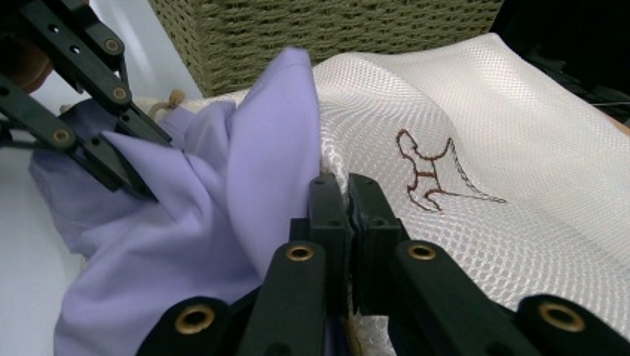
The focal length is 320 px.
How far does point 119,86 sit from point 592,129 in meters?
0.383

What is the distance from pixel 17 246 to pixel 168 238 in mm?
148

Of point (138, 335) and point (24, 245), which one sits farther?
point (24, 245)

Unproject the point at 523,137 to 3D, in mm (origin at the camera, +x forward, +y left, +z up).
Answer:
(300, -196, 38)

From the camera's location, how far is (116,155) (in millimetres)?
125

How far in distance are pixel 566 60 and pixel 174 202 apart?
2167mm

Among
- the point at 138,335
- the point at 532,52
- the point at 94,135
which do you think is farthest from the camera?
the point at 532,52

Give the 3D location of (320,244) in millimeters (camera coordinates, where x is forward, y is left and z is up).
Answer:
(76, -1, -16)

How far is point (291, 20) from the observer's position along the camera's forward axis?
265 mm

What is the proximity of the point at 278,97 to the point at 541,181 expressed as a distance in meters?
0.254

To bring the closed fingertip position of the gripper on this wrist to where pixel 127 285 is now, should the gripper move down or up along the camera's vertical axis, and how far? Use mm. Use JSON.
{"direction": "down", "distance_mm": 32}

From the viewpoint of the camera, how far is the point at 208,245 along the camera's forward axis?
0.120 meters

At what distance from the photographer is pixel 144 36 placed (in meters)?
0.339

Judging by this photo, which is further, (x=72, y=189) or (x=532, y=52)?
(x=532, y=52)

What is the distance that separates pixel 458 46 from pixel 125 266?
1.279ft

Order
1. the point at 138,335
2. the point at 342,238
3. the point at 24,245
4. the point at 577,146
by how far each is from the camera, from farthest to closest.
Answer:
the point at 577,146 > the point at 24,245 > the point at 138,335 > the point at 342,238

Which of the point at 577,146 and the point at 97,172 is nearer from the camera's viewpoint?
the point at 97,172

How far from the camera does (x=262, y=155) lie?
11.4 centimetres

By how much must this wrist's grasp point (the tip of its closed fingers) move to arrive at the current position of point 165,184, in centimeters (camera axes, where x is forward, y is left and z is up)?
(0.7, 6.4, 0.4)

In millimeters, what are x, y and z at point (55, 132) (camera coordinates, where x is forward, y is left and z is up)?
(127, 102, 18)

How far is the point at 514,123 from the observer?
308 millimetres

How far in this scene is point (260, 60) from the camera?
10.83 inches

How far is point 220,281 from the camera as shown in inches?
5.00

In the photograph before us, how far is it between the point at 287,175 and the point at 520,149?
0.873 feet

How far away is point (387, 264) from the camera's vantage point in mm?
76

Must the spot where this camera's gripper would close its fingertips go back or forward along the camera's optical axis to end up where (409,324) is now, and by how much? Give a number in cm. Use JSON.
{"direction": "back", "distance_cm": 4.7}

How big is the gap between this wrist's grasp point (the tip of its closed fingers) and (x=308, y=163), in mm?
16
